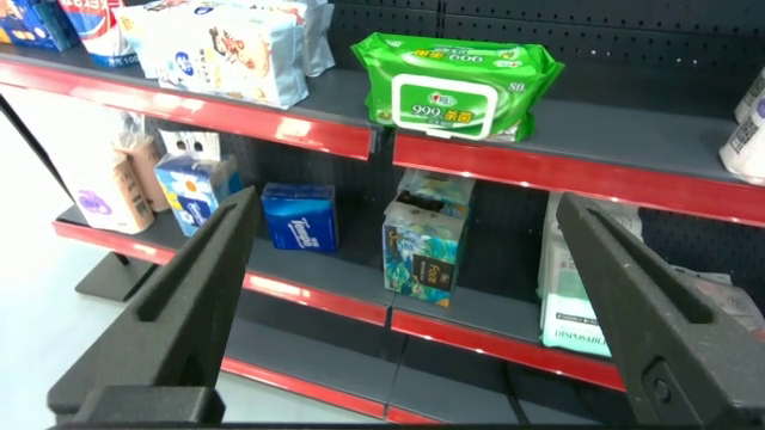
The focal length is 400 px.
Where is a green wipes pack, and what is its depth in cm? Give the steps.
Position in the image: (458, 88)
Edge pixels: (372, 82), (541, 95)
Apparent size = √((541 − 372)² + (95 − 82)²) = 169 px
True size ≈ 18.4 cm
Distance = focal length × true size / apparent size = 400 × 18.4 / 169 = 43.6 cm
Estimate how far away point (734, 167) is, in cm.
42.4
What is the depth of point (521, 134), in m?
0.464
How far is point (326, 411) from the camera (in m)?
1.137
